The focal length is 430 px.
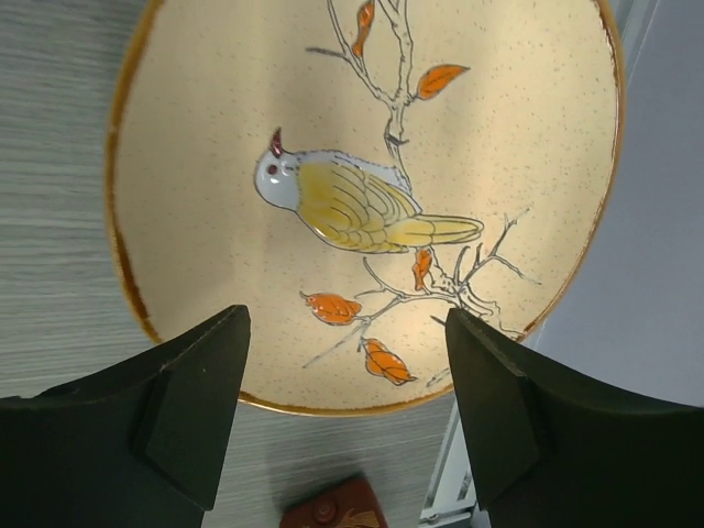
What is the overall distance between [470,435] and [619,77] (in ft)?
0.482

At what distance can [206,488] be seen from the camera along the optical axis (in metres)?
0.106

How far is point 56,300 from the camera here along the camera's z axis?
0.519ft

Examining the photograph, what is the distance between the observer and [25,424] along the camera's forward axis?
48 mm

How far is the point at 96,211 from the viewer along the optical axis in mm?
150

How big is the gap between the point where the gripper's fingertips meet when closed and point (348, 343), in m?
0.048

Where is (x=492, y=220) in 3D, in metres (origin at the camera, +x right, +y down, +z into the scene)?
(0.062, -0.019, 0.194)

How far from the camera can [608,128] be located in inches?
6.91

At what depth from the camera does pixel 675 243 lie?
0.753 ft

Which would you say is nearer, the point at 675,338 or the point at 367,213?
the point at 367,213

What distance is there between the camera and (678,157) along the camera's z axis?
0.743 feet

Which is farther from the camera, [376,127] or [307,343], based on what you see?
[307,343]

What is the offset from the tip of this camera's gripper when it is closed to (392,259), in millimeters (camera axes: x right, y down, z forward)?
(19, -20, 36)

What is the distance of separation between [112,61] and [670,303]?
0.281 m

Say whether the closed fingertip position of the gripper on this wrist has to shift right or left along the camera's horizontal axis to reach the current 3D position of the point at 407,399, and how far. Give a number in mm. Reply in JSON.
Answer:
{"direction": "right", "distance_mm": 28}

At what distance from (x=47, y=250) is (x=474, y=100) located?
0.166 m

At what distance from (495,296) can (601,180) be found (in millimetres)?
69

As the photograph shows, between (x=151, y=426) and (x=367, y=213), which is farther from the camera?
(x=367, y=213)

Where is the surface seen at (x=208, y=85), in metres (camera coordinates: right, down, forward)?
(-0.045, -0.055, 0.132)

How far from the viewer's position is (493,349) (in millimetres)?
102

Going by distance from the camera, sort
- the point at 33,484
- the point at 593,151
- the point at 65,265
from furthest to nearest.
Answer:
the point at 593,151 → the point at 65,265 → the point at 33,484

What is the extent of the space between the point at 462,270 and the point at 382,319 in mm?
44

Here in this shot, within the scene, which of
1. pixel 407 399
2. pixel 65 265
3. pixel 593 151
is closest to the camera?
pixel 65 265

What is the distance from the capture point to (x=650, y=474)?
52mm

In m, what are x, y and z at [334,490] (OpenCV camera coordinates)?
(-0.011, 0.132, 0.249)

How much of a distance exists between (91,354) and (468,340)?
147 millimetres

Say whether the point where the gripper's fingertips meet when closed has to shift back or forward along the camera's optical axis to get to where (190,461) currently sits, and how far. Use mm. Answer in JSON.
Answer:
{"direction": "back", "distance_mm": 53}
